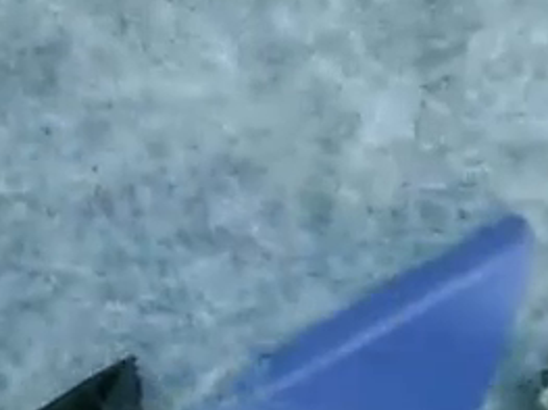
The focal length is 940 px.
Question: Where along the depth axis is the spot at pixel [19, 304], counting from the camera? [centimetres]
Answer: 11

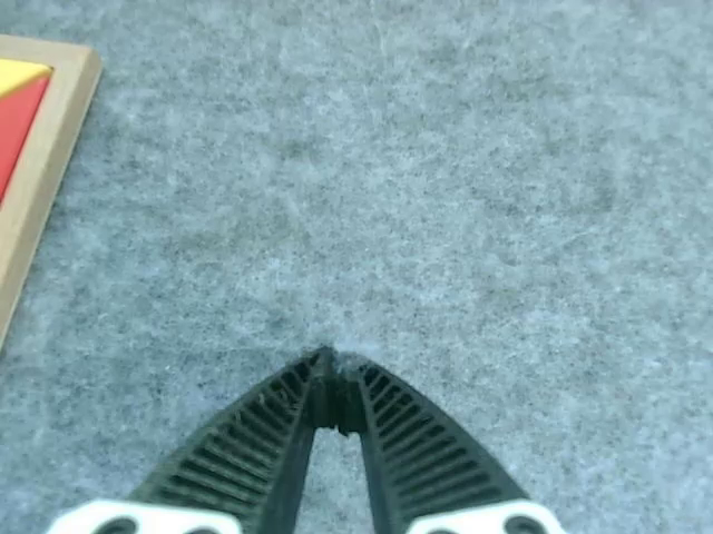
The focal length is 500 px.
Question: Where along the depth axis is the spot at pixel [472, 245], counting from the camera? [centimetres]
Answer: 16

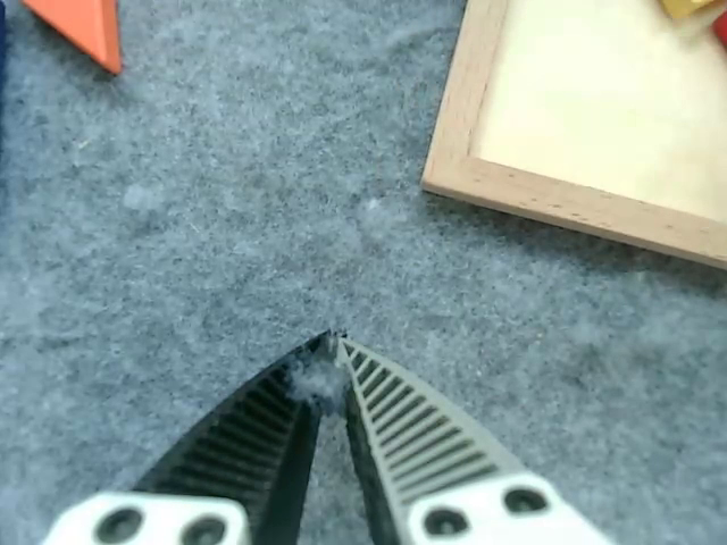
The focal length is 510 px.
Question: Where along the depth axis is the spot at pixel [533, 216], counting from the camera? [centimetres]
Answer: 13

